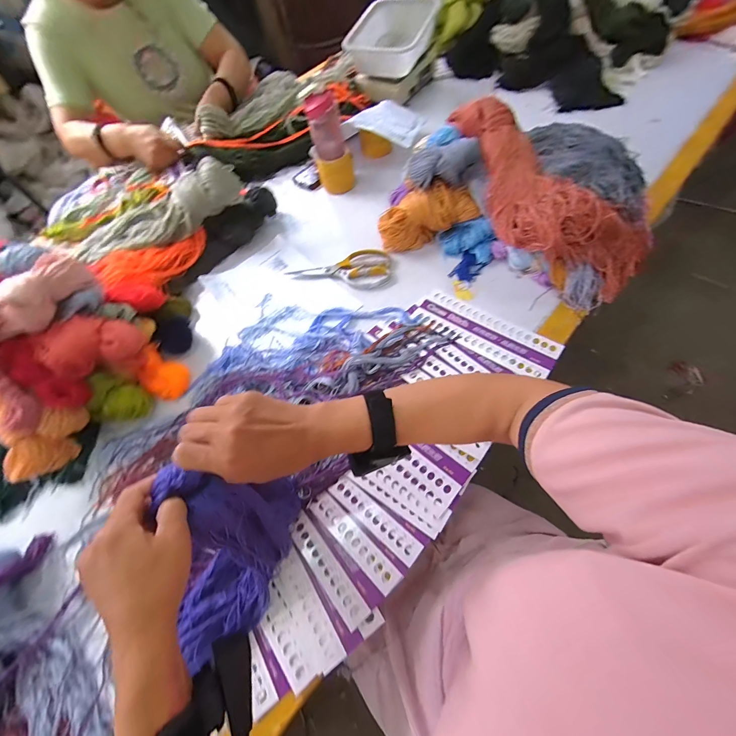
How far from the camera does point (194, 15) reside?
2.895ft

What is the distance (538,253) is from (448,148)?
241 millimetres

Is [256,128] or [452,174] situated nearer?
[452,174]

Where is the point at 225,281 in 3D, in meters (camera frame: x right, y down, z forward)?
(-0.309, -0.189, 0.689)

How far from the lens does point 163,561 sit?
0.823 feet

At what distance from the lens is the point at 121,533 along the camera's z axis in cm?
25.1

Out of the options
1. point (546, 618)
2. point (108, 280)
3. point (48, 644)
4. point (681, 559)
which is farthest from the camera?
point (108, 280)

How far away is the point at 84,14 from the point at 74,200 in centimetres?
46.5

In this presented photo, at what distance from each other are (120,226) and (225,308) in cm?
28.5

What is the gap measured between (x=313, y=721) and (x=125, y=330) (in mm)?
1089

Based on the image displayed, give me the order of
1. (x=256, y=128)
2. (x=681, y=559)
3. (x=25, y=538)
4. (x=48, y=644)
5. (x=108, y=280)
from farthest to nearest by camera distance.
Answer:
(x=256, y=128) > (x=108, y=280) > (x=25, y=538) > (x=48, y=644) > (x=681, y=559)

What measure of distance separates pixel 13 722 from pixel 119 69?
1.389m

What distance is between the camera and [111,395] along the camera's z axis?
513mm

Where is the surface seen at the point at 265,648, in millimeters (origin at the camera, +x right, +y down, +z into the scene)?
(-125, 340, 383)

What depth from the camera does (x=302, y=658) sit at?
0.372 m

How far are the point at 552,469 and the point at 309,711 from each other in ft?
3.567

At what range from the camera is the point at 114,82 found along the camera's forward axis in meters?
0.902

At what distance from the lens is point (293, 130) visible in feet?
2.872

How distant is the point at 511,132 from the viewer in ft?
1.738

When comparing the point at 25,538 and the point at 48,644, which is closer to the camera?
the point at 48,644

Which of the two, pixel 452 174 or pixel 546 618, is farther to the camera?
pixel 452 174

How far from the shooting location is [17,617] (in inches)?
16.54

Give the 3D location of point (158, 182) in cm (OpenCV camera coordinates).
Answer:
(-54.6, -48.2, 82.5)
